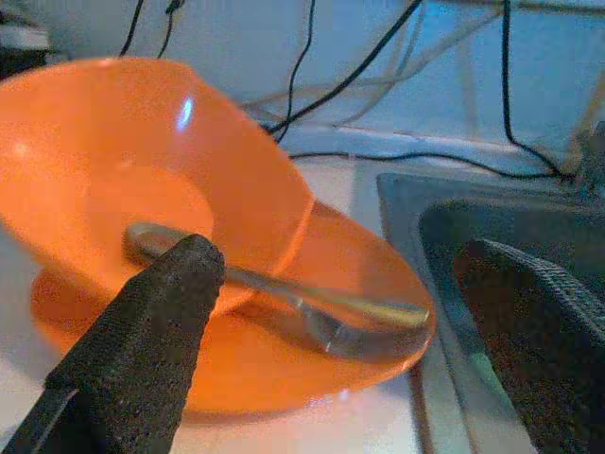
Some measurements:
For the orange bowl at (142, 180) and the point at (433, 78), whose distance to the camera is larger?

the point at (433, 78)

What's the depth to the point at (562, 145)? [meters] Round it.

0.49 m

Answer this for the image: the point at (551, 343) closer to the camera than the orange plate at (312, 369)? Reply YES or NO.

YES

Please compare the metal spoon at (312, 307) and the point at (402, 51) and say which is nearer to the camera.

the metal spoon at (312, 307)

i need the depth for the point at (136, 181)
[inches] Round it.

11 in

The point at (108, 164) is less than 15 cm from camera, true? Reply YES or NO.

NO

